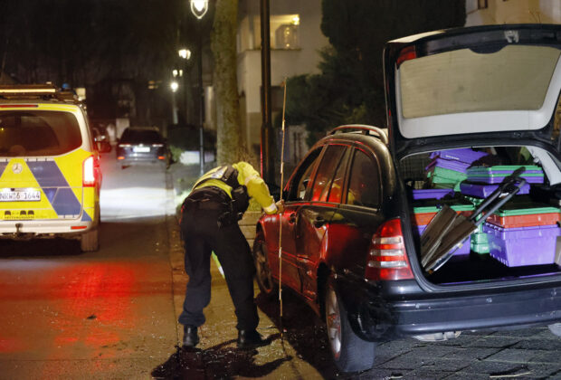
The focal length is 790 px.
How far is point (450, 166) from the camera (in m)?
6.656
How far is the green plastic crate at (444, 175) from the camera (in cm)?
666.8
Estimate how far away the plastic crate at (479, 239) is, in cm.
609.8
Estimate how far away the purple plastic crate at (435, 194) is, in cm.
625.4
